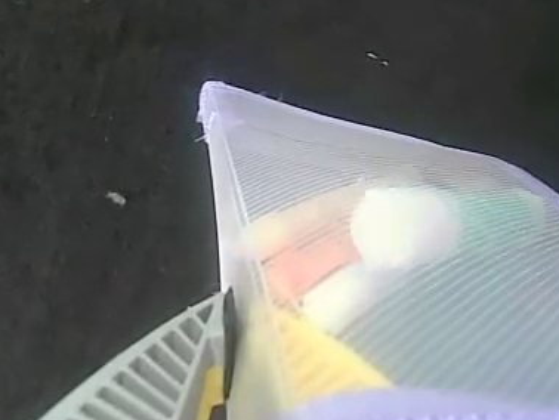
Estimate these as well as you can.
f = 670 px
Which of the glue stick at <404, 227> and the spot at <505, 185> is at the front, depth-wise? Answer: The glue stick at <404, 227> is closest.
